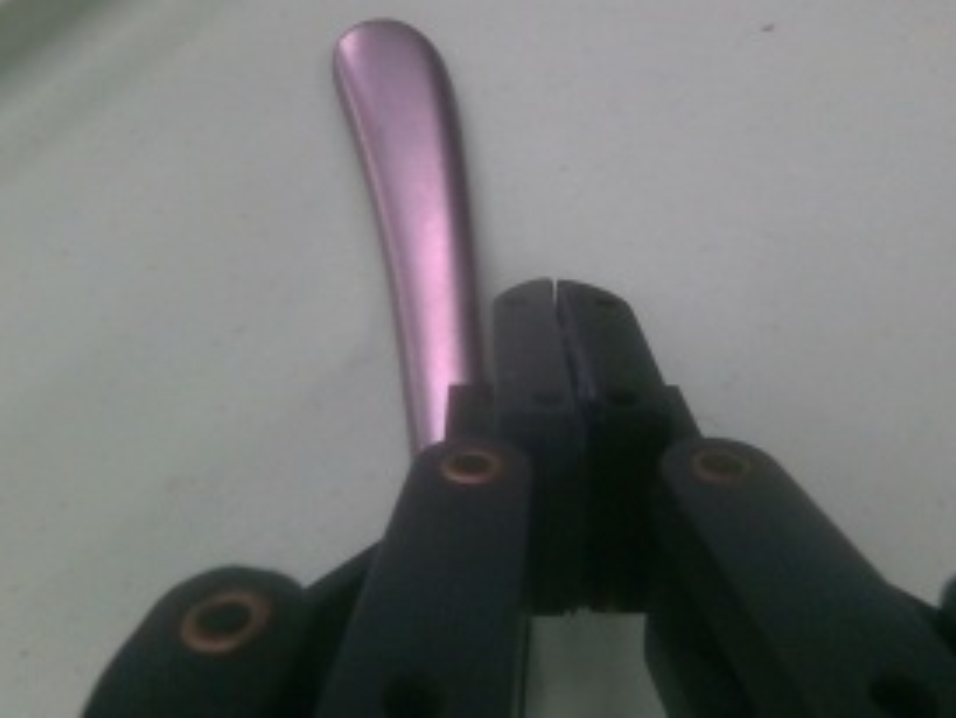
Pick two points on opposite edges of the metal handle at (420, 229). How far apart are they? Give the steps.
Actual size: about 1.4 cm
Opposite edges: (382, 238), (468, 220)
Size in pixels = sqrt((468 - 382)^2 + (238 - 220)^2) = 88 px
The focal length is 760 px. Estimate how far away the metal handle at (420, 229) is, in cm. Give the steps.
Depth = focal length * actual size / size in pixels = 760 * 1.4 / 88 = 12.1 cm
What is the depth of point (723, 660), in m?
0.059
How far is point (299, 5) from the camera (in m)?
0.134
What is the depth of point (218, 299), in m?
0.115
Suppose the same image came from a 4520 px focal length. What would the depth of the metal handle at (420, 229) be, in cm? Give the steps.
Depth = focal length * actual size / size in pixels = 4520 * 1.4 / 88 = 71.9 cm
